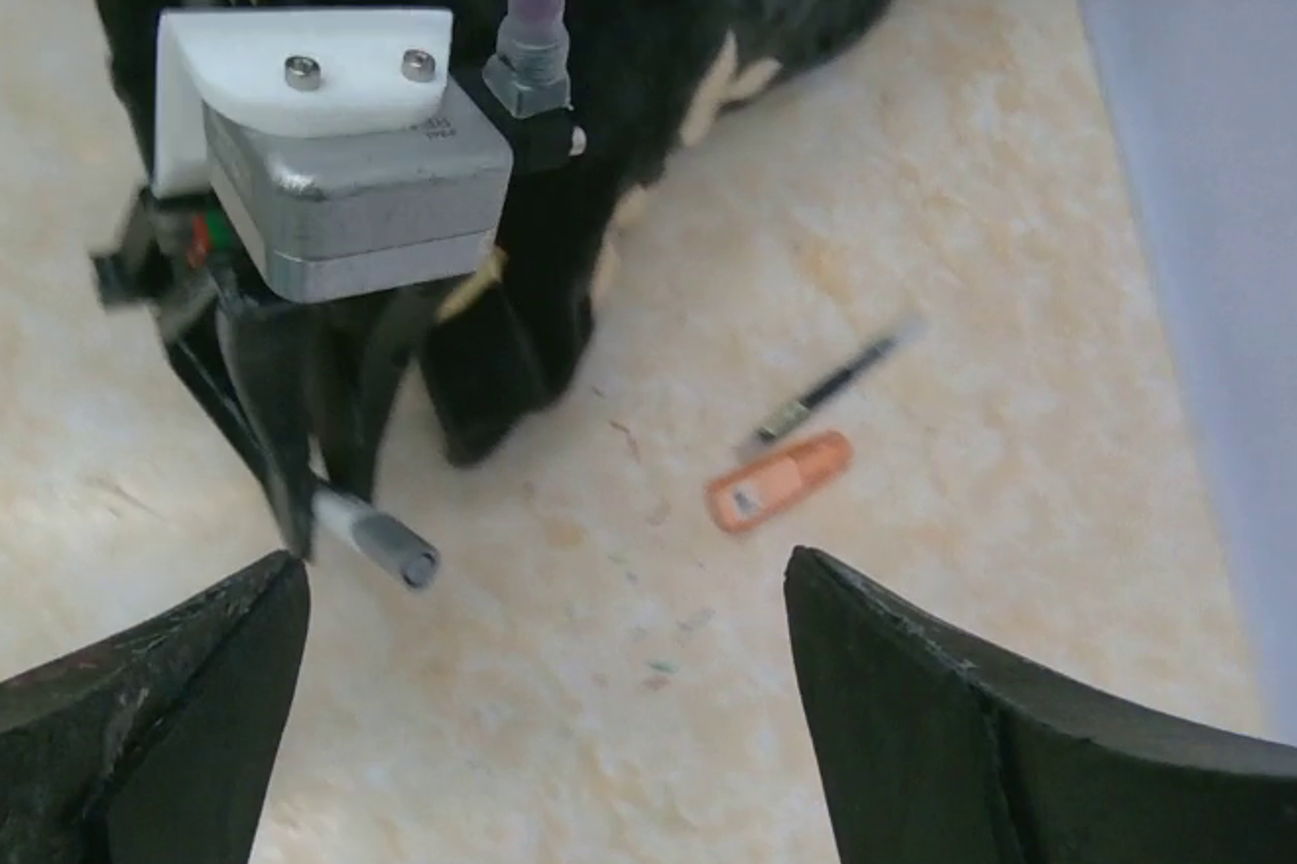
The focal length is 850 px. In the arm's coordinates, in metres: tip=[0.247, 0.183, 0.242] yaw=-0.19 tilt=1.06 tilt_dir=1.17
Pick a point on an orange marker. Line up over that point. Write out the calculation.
Orange marker: at (752, 493)
Spot straight below the gripper: (364, 581)
Offset right in the image ≈ 0.180 m
Offset up in the image ≈ 0.043 m
Image right, in the arm's axes = (cos(yaw), sin(yaw)) = (cos(-0.19), sin(-0.19)) = (0.982, -0.189)
Image up, in the arm's axes = (-sin(yaw), cos(yaw)) = (0.189, 0.982)
Move = offset right × image right + offset up × image up = 0.180 × (0.982, -0.189) + 0.043 × (0.189, 0.982) = (0.185, 0.008) m
Goal = tip + move = (0.247, 0.183) + (0.185, 0.008) = (0.432, 0.191) m
Length of the move = √(0.185² + 0.008²) = 0.185 m
Already lined up (within 0.02 m)? 0.185 ≥ 0.02, so no
